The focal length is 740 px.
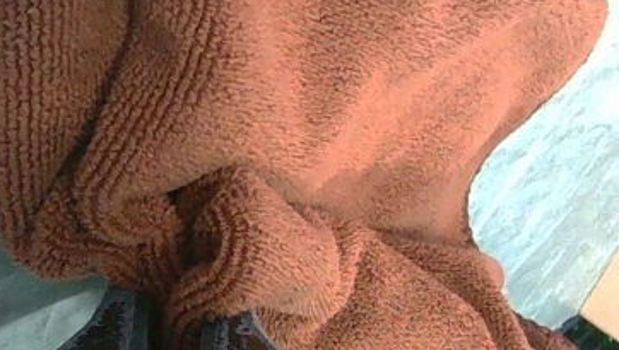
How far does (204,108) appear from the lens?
0.12 meters

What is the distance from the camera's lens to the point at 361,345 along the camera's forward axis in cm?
17.1

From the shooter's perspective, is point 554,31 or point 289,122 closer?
point 289,122

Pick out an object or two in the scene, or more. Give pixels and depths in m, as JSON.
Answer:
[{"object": "rust-brown towel", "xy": [301, 33], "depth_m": 0.134}]

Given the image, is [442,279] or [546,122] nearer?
[442,279]

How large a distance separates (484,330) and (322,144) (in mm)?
77

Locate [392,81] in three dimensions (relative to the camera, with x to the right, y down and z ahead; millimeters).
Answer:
(17, -19, 157)

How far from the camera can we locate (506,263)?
0.33m

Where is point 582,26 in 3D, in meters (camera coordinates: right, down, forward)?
(0.070, -0.038, 0.202)

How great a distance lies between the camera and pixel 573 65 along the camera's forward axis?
0.21 meters

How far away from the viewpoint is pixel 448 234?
0.22m

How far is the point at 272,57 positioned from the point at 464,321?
0.09 m

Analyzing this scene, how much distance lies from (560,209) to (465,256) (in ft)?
0.52

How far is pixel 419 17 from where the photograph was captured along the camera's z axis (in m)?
0.15

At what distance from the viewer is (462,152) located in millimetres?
202

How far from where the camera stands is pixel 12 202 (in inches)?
4.48

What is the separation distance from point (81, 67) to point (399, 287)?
95 millimetres
